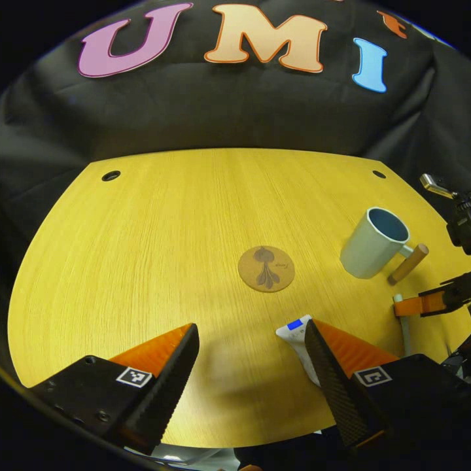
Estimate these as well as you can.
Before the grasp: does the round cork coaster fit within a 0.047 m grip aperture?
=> No.
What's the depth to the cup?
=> The depth is 0.215 m.
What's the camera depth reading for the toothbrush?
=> Somewhere near 0.203 m.
